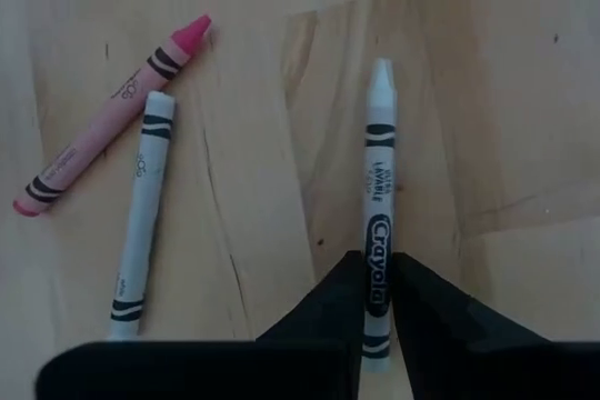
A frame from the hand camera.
Prompt: Measuring horizontal pixel position from the image's left edge, is the white crayon near x=377, y=167 farther from that edge than the pink crayon near x=110, y=111?
Response: Yes.

Prompt: If this photo were rotated 90 degrees clockwise, would the pink crayon near x=110, y=111 end up nearer the bottom or top?
Response: Top.

